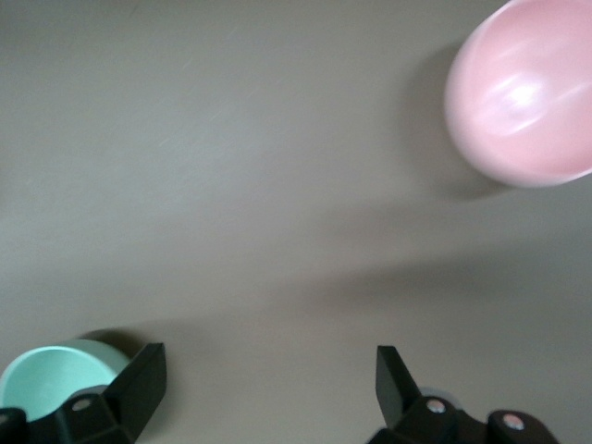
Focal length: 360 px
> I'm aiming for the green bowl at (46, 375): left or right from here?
left
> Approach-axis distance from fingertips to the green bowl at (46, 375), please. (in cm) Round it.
around 19 centimeters
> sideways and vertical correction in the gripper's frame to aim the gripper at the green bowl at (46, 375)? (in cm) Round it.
left 25 centimeters, then down 12 centimeters
